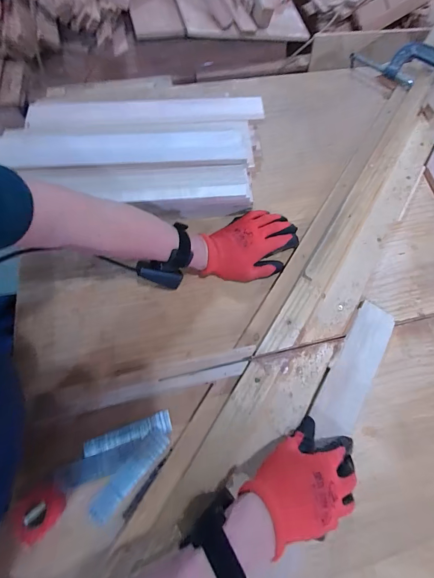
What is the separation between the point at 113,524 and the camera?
0.455 metres

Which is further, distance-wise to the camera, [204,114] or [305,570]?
[204,114]

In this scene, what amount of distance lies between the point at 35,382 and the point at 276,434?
1.153 feet

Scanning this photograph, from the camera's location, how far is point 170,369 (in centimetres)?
45.5

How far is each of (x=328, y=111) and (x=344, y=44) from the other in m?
0.576

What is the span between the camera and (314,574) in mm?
433

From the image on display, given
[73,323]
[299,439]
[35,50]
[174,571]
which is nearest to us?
[174,571]

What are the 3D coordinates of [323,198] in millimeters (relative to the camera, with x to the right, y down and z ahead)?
(212, -182, 539)

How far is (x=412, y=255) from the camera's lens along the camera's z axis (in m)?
0.515

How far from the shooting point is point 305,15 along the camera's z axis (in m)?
1.013

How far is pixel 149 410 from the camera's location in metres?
0.491

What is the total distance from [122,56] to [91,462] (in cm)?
105.4

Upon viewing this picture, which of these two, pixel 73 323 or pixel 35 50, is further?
pixel 35 50

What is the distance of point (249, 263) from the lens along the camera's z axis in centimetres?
48.9

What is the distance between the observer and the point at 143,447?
47.3cm

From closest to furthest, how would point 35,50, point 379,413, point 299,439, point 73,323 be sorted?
point 299,439 < point 379,413 < point 73,323 < point 35,50

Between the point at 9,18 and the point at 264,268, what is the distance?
97.7 centimetres

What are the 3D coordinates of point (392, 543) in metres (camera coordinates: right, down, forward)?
(0.232, 0.318, 0.429)

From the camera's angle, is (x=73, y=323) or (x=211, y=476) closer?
(x=211, y=476)

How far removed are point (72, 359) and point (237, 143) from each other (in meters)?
0.429

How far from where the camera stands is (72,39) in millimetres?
806

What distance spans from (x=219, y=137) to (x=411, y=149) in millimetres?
417

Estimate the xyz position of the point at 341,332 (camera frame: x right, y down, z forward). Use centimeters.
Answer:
(20.0, 6.3, 46.9)
